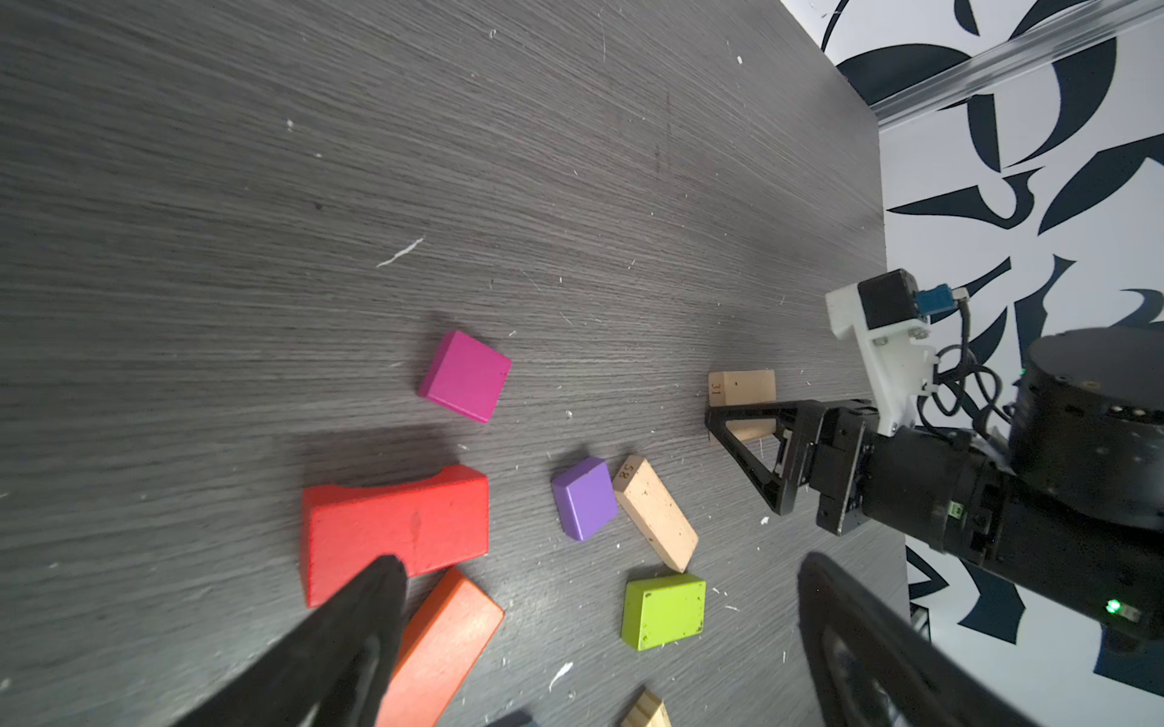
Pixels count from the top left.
The breadth of the magenta cube at x=462, y=385 is about 32 millimeters.
In the real scene, the lime green block at x=664, y=601 and the orange block at x=450, y=629 are separated by 134 millimeters, point to point.
The magenta cube at x=462, y=385 is at a depth of 176 millimeters.
Seen from the camera, the orange block at x=450, y=629 lies at a depth of 165 millimeters.
Weighing the red block at x=422, y=521 against the lime green block at x=664, y=601 for camera distance, the nearer is the red block.
